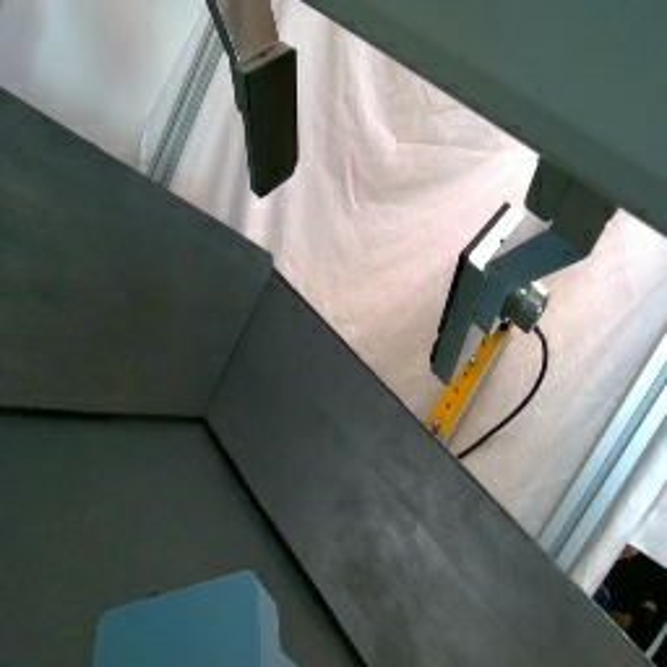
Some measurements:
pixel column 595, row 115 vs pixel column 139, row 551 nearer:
pixel column 595, row 115
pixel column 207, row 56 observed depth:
92.1 cm
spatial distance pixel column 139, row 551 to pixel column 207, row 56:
86.1 cm
